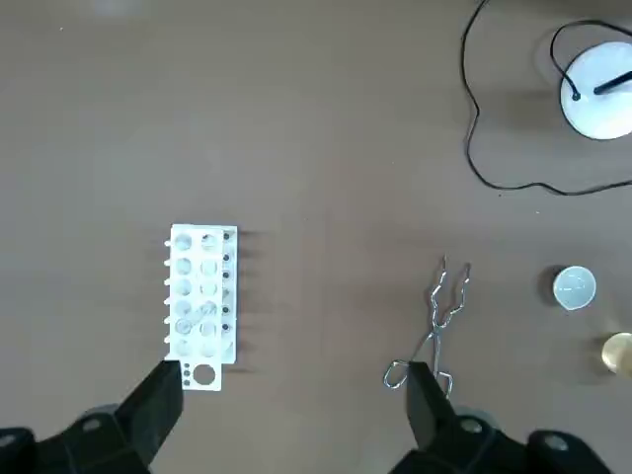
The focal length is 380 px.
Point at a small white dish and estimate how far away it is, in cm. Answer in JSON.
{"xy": [574, 285], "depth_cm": 58.5}
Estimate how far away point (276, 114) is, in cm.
58.0
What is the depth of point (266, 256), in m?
0.602
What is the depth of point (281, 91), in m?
0.576
